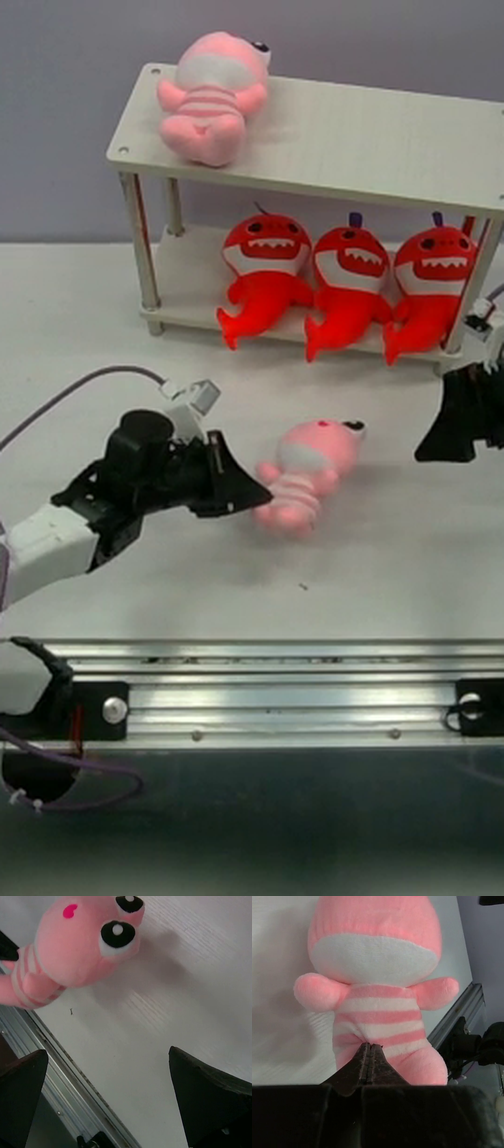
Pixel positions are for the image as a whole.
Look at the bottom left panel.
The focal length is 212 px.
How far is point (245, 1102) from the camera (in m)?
0.061
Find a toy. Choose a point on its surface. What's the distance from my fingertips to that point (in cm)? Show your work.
Where the fingertips would meet: pixel (107, 1052), depth ≈ 14.9 cm
Toy: pixel (82, 944), depth ≈ 17.4 cm
Ahead = object depth - fingertip depth = 17.4 - 14.9 = 2.5 cm
Right of the fingertips ≈ -2.2 cm
Down from the fingertips ≈ -8.6 cm
Total distance = sqrt(ahead^2 + right^2 + down^2) = sqrt(2.5^2 + (-2.2)^2 + (-8.6)^2) = 9.2 cm
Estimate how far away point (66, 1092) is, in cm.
42.4
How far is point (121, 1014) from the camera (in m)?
0.331
